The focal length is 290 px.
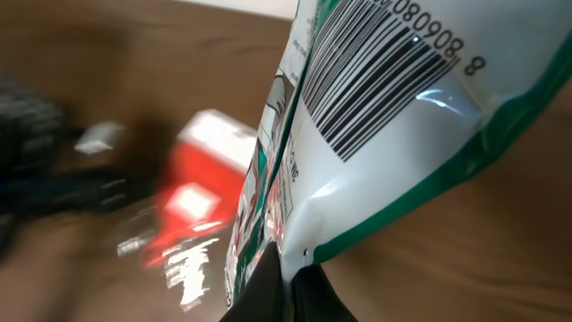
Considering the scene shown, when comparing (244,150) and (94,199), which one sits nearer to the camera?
(94,199)

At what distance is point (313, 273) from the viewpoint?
0.231ft

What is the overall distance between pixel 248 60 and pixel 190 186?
0.26 metres

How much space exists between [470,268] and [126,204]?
48.6 centimetres

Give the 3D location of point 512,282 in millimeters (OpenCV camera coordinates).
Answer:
(280, 149, 350)

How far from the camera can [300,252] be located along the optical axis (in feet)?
0.26

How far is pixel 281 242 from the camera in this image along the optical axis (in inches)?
3.40

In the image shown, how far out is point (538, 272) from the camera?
0.35m

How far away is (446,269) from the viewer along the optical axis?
37.0 centimetres

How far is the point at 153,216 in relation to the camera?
18.97 inches

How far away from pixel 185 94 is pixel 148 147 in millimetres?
122

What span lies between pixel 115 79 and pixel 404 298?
0.67m

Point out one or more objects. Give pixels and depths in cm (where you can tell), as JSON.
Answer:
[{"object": "red scoop pack", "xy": [197, 179], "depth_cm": 47.9}, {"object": "barcode", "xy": [375, 80]}, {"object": "bag", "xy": [392, 153]}]

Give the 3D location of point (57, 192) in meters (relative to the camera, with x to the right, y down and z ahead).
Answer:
(-0.296, 0.044, 0.377)

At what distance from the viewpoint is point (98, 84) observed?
623mm

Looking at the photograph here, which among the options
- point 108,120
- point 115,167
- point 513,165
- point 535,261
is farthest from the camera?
point 108,120

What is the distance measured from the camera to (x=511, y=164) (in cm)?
39.7

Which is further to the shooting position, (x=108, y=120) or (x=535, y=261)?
(x=108, y=120)
